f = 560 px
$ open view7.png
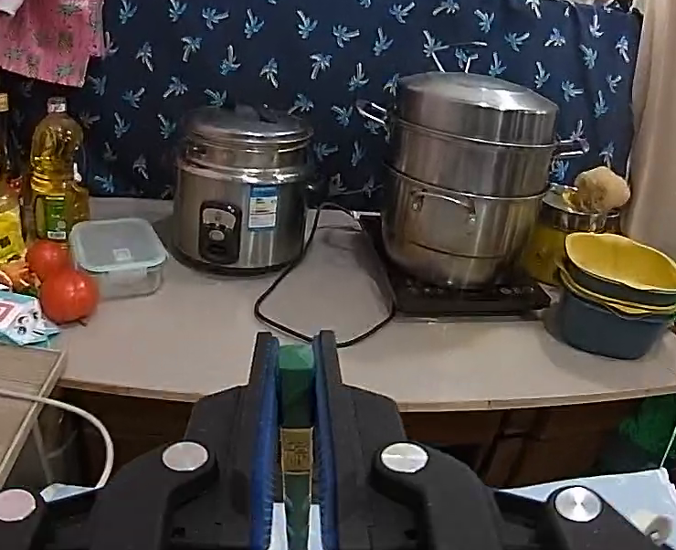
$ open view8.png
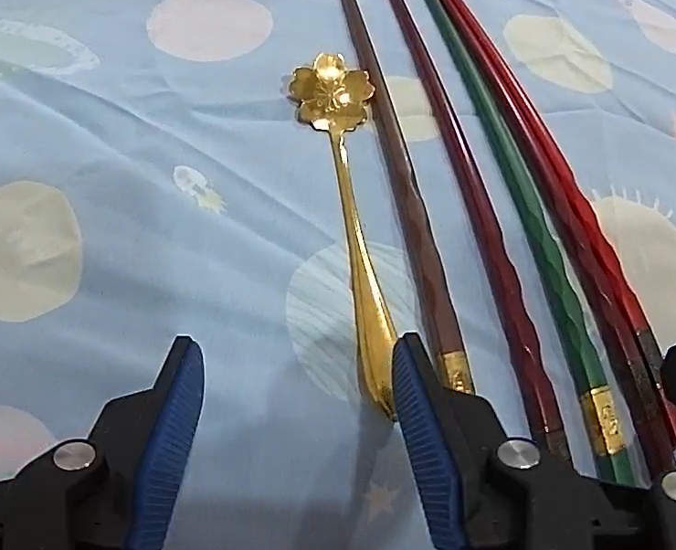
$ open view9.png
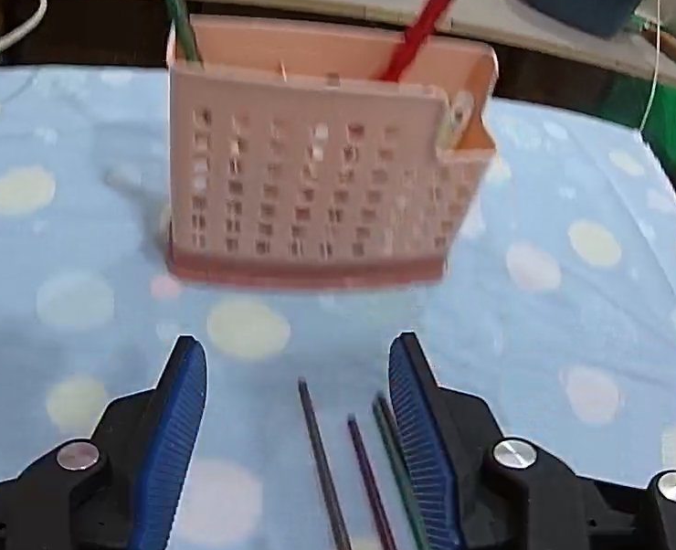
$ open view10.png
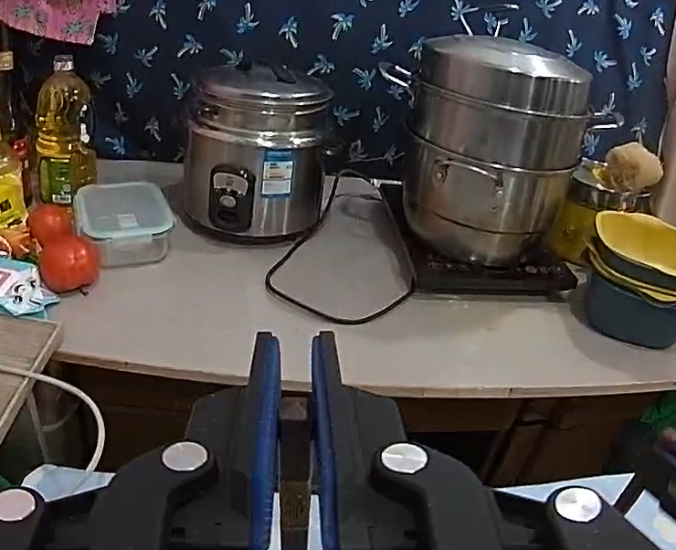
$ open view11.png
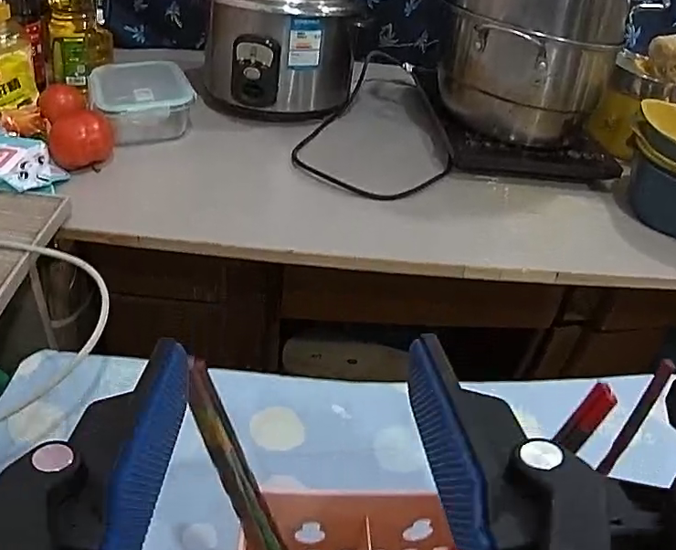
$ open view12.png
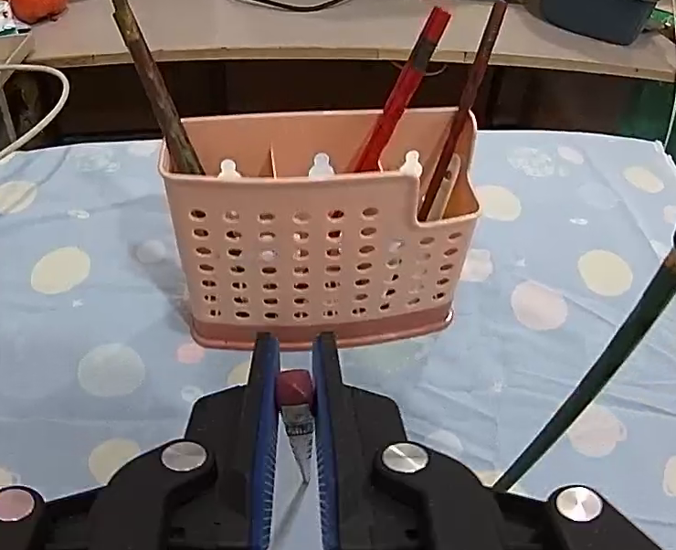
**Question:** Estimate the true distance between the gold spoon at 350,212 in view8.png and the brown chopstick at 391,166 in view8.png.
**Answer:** It comes to 23 millimeters.

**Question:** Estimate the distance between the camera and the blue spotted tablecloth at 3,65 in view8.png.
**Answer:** Estimated at 172 millimeters.

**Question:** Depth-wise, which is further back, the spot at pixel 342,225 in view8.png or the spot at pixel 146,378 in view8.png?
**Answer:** The spot at pixel 342,225 in view8.png lies farther out.

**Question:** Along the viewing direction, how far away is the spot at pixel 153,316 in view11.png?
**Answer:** Looks like 802 millimeters.

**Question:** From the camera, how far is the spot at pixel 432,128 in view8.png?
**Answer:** 189 millimeters.

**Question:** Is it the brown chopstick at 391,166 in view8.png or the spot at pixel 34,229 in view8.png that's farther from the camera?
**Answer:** I'd go with the brown chopstick at 391,166 in view8.png.

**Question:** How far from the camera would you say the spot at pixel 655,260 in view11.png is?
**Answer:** Maybe 670 millimeters.

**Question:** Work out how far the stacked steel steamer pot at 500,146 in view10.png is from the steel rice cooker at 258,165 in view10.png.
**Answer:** My estimate is 360 millimeters.

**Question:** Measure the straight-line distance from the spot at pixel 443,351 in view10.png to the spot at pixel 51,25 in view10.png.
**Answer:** roughly 898 millimeters

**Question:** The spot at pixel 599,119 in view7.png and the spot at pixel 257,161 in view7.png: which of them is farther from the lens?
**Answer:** The spot at pixel 599,119 in view7.png is the more distant one.

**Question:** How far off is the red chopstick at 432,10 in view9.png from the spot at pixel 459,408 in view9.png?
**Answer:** Around 256 millimeters, point to point.

